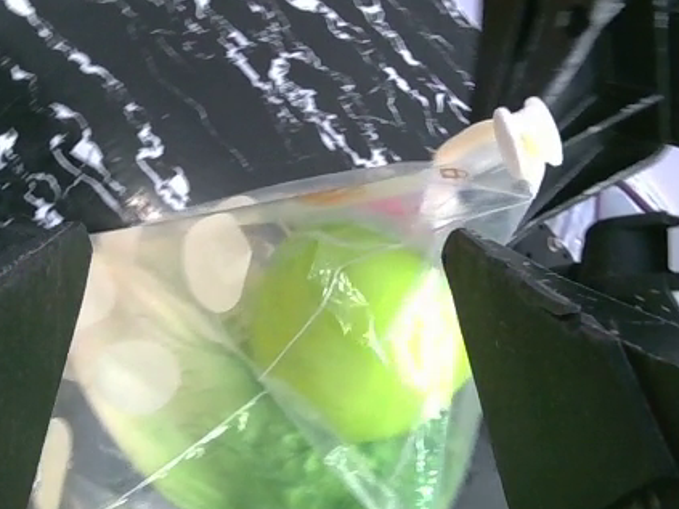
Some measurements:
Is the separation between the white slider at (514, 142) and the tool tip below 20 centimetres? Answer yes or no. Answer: Yes
